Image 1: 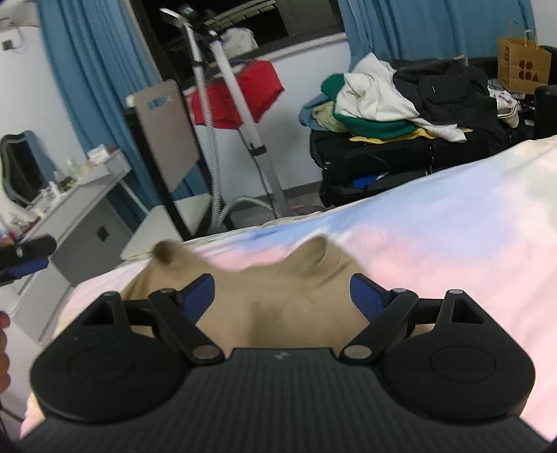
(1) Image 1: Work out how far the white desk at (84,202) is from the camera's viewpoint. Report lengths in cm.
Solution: Approximately 115.9 centimetres.
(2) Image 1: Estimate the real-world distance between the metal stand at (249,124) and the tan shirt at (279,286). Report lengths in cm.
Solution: Approximately 71.5 centimetres.
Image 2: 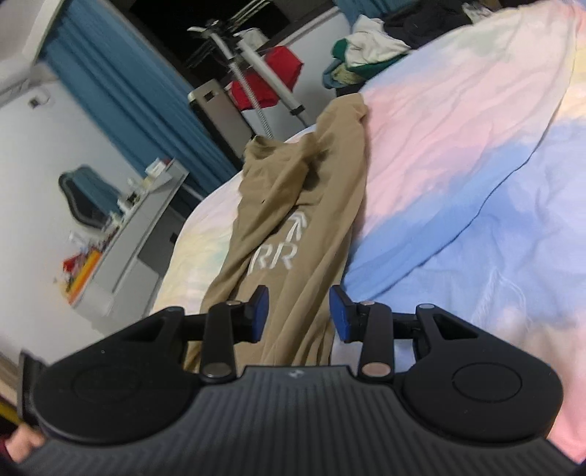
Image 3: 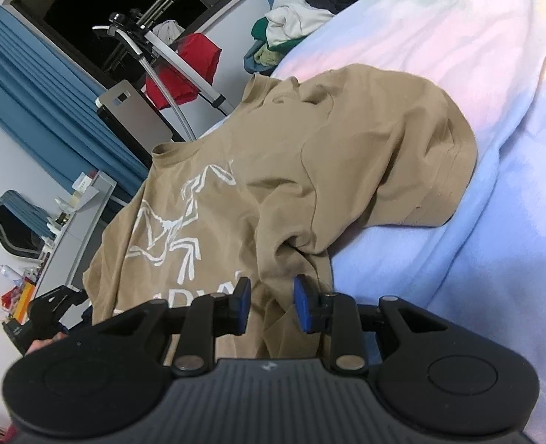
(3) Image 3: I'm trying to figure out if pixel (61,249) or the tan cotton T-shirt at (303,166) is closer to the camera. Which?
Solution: The tan cotton T-shirt at (303,166).
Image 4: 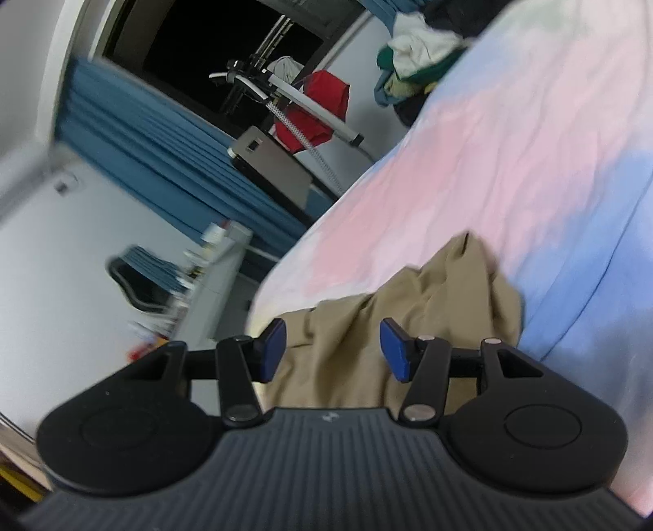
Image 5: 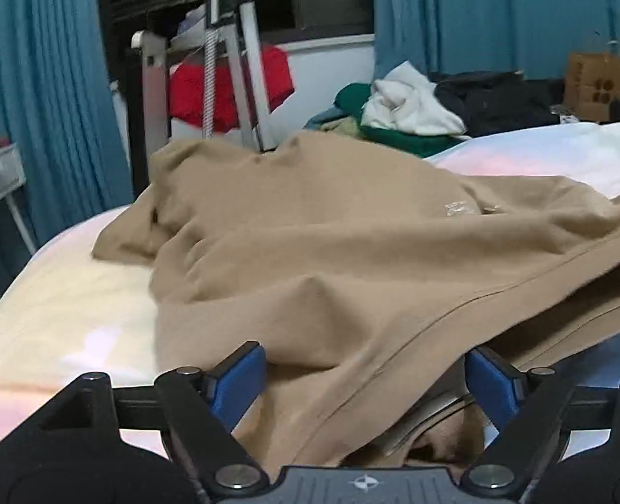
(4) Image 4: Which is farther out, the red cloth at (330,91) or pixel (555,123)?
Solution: The red cloth at (330,91).
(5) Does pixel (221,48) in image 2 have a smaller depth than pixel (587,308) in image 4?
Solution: No.
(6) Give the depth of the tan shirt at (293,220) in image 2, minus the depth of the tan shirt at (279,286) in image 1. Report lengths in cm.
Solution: 11.6 centimetres.
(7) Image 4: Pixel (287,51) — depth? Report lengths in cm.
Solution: Approximately 174.7 centimetres.
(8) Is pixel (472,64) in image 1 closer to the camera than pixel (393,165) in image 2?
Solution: No.
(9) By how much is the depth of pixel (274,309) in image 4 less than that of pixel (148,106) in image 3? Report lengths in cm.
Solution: 45.7 centimetres.
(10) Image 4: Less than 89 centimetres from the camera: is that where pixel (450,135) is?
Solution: Yes.
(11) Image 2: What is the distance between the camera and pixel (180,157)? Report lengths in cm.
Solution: Approximately 198.4 centimetres.
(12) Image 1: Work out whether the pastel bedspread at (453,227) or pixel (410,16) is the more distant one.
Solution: Pixel (410,16).
